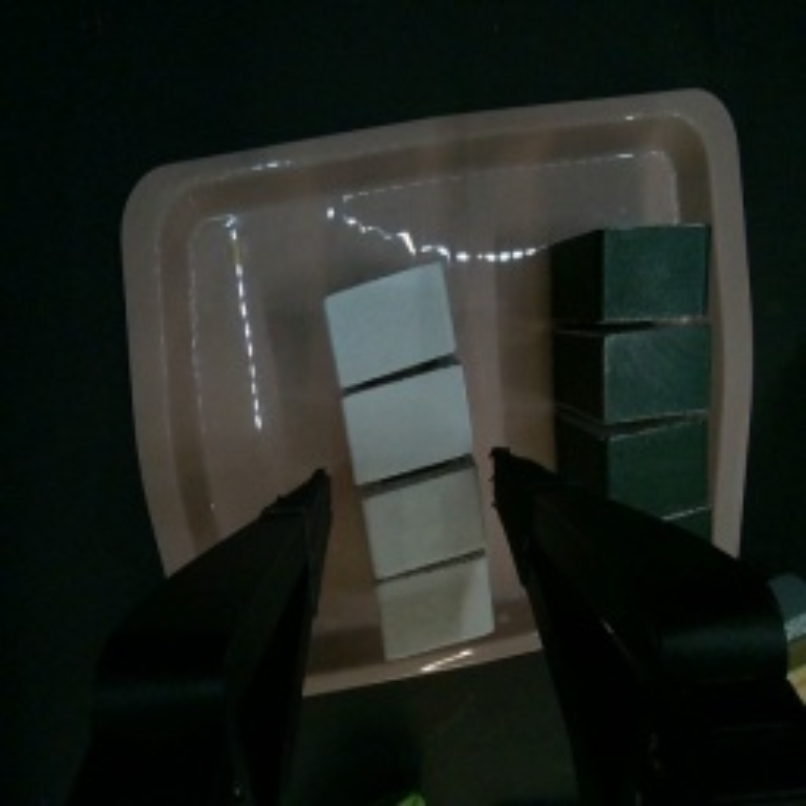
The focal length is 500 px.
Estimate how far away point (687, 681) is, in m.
0.071
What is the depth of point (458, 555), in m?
0.147
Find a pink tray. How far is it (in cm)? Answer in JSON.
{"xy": [196, 382], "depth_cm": 17.1}
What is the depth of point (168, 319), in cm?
16.3
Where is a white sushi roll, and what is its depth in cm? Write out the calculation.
Pixel: (404, 458)
Opposite edges: (351, 441), (466, 408)
Size in pixels = √((466 − 351)² + (441 − 408)²) = 120 px
True size ≈ 3.3 cm
Depth = focal length × true size ÷ size in pixels = 500 × 3.3 ÷ 120 = 13.8 cm
